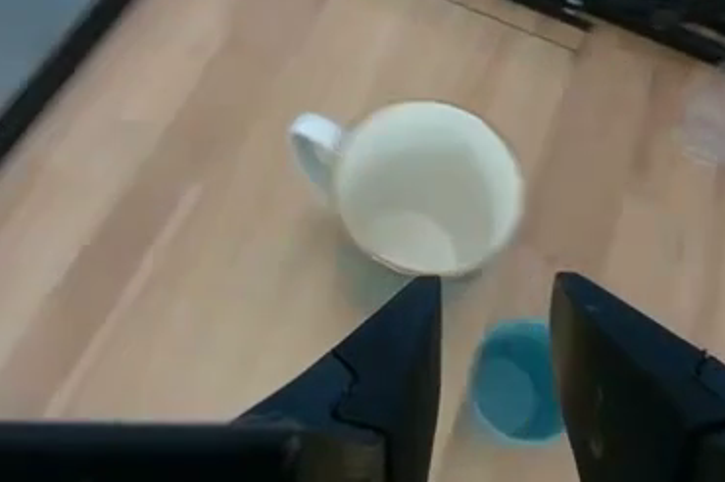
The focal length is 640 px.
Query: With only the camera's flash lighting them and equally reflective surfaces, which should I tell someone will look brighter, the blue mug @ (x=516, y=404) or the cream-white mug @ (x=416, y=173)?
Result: the cream-white mug
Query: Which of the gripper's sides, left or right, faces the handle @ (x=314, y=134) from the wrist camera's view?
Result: left
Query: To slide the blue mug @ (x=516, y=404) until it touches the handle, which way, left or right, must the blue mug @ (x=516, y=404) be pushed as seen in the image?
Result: left
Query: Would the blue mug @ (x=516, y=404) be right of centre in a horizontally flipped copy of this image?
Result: no
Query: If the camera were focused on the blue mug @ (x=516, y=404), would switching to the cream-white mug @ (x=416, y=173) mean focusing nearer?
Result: yes
